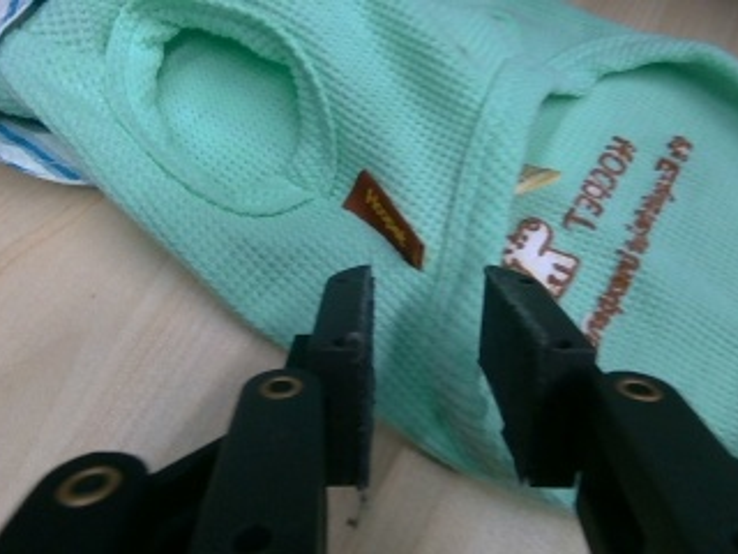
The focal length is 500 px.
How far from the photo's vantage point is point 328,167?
5.36 inches

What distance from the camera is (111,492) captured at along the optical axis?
5.7cm

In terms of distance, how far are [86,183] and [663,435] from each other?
154 millimetres

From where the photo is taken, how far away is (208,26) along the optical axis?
5.52 inches

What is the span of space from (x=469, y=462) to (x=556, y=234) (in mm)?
70

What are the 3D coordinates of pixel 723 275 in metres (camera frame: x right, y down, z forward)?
(0.108, 0.000, 0.148)

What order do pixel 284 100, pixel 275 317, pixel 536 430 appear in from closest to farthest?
pixel 536 430
pixel 275 317
pixel 284 100

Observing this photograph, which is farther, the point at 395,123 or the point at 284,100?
the point at 284,100

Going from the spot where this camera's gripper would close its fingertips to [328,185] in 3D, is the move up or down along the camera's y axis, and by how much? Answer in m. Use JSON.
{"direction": "up", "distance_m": 0.032}

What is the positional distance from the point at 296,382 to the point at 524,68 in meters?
0.118

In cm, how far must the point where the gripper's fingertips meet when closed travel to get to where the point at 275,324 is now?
3.6

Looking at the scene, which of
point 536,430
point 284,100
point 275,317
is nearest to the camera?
point 536,430

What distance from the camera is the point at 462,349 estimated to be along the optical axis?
0.108 m

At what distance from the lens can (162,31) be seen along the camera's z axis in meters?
0.141

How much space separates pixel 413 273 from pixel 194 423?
67 millimetres

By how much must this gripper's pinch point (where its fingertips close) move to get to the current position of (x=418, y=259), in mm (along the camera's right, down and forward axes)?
(-1, -12, 6)

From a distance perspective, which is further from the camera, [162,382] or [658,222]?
[658,222]

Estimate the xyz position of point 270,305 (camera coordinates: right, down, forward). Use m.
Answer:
(-0.023, 0.007, 0.119)

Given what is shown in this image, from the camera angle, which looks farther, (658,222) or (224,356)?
(658,222)

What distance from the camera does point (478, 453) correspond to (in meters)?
0.110

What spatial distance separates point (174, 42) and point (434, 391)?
12.8 cm

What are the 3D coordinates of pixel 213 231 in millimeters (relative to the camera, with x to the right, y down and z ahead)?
(-38, -11, 124)

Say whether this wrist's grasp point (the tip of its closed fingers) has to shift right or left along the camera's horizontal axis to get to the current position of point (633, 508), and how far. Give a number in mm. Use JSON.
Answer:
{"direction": "right", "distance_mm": 17}

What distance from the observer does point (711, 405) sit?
0.417ft

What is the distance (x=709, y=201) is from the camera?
0.159 meters

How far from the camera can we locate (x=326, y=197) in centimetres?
13.6

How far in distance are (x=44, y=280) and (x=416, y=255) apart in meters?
0.102
